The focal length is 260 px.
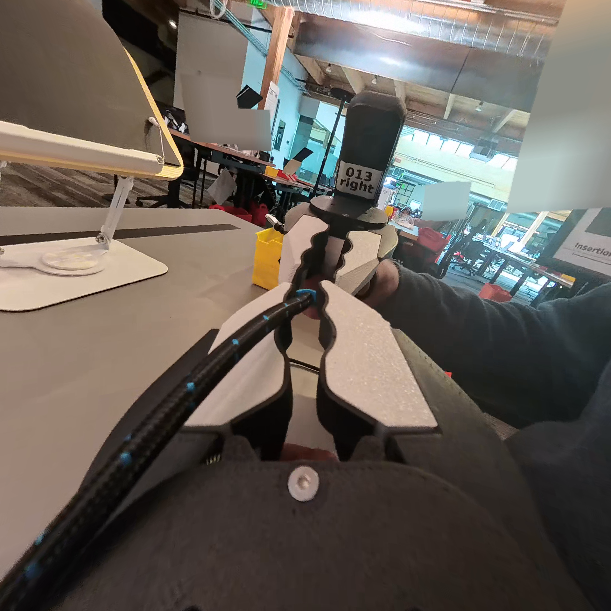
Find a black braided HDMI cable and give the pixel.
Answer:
[197,379]

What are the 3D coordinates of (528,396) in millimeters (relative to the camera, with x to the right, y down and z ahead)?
(261, 107, 301)

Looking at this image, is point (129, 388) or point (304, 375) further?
point (304, 375)

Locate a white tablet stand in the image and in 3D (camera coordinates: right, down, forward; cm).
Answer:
[83, 265], at (-32.7, -5.9, 37.7)

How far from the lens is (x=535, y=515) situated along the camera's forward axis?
0.05 metres

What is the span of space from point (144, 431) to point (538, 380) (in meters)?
0.39

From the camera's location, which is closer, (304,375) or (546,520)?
(546,520)

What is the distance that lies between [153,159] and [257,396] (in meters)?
0.43

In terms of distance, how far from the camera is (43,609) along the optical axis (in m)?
0.04

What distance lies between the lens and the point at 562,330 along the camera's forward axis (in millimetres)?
294

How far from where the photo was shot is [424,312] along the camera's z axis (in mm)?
304

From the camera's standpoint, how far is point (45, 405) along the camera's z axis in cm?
21.3

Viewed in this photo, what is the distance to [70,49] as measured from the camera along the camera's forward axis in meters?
0.33

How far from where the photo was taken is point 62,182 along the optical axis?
2.79 m

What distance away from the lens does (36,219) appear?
0.48 m

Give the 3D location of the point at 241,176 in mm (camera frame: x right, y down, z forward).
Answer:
(-818, -1651, 3287)

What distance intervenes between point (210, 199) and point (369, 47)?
3.13m

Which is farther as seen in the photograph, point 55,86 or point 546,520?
point 55,86

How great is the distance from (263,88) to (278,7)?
2.991ft
